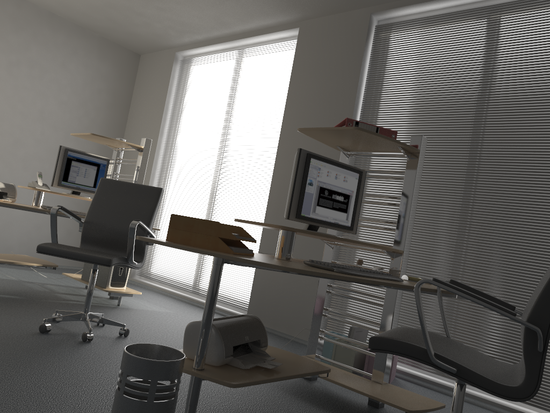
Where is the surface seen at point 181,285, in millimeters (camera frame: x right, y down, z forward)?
(-1034, 873, 5286)

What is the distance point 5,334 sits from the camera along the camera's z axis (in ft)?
9.09

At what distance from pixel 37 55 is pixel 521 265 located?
17.9 ft

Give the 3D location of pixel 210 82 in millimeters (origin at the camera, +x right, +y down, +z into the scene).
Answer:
(-757, -1455, 5573)

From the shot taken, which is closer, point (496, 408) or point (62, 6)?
point (496, 408)

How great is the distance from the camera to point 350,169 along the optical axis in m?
2.67

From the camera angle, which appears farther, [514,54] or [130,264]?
[514,54]

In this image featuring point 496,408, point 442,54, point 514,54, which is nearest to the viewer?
point 496,408

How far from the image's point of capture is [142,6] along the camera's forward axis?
504 centimetres

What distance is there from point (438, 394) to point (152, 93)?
4.88 meters

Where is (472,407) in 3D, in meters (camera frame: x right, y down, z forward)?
(1.26, 1.28, 3.03)

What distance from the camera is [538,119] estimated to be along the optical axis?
3.23 m

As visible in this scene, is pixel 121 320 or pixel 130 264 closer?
pixel 130 264

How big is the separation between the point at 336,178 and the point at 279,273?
6.30 ft

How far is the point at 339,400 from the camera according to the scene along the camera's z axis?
267 centimetres

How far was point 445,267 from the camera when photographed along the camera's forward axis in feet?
11.4

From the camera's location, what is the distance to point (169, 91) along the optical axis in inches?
237

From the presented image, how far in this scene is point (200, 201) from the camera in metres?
5.51

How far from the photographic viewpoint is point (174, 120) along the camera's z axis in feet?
19.5

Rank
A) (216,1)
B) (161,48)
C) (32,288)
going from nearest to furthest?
(32,288) < (216,1) < (161,48)

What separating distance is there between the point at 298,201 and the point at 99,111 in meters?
4.58

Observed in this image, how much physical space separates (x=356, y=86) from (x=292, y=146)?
806 mm

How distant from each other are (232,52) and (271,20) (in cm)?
77
